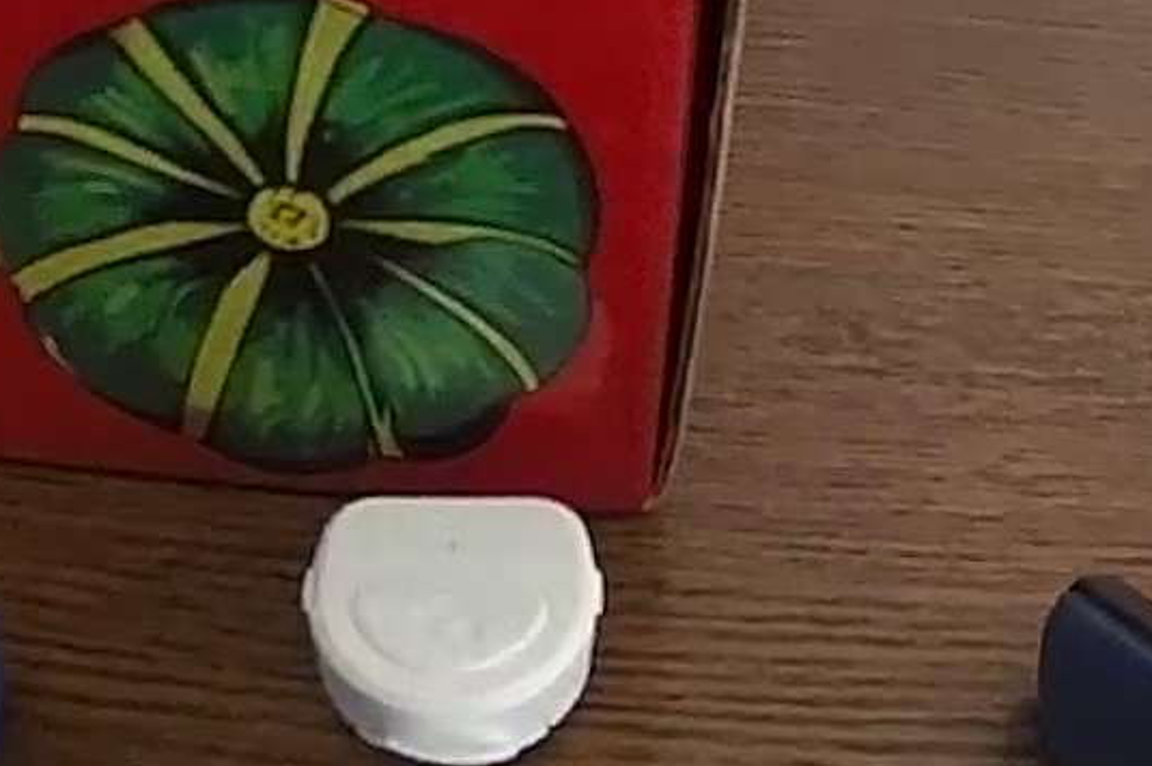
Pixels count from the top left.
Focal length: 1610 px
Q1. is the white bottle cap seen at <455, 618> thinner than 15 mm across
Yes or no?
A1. No.

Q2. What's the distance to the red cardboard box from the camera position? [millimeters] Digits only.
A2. 144

